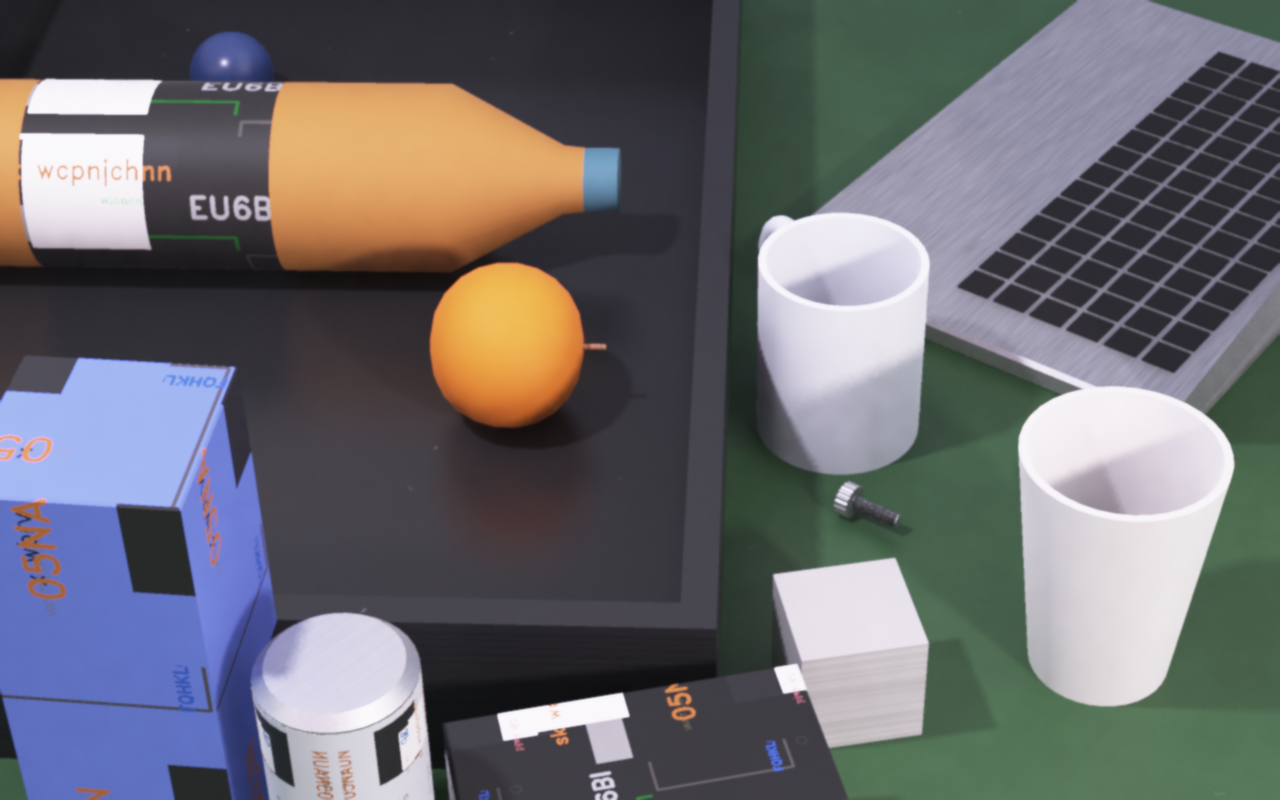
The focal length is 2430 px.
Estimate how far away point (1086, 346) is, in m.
1.09
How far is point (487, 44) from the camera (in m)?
1.32
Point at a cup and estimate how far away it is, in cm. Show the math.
Pixel: (1110, 563)
Edge pixels: (1126, 388), (1126, 703)
Apparent span = 703 - 388 = 315 px
Physical span ≈ 12.0 cm
Depth = focal length * physical span / apparent span = 2430 * 12.0 / 315 = 92.6 cm
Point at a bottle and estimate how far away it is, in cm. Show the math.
Pixel: (277, 176)
Edge pixels: (308, 269), (311, 83)
Apparent span = sqrt((311 - 308)^2 + (269 - 83)^2) = 186 px
Physical span ≈ 8.6 cm
Depth = focal length * physical span / apparent span = 2430 * 8.6 / 186 = 112.4 cm
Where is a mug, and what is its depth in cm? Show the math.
Pixel: (839, 356)
Edge pixels: (840, 473), (844, 213)
Apparent span = sqrt((844 - 840)^2 + (473 - 213)^2) = 260 px
Physical span ≈ 11.1 cm
Depth = focal length * physical span / apparent span = 2430 * 11.1 / 260 = 103.7 cm
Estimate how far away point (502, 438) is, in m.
1.06
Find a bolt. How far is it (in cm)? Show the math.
Pixel: (855, 503)
Edge pixels: (837, 495), (900, 522)
Apparent span = sqrt((900 - 837)^2 + (522 - 495)^2) = 69 px
Physical span ≈ 2.8 cm
Depth = focal length * physical span / apparent span = 2430 * 2.8 / 69 = 98.6 cm
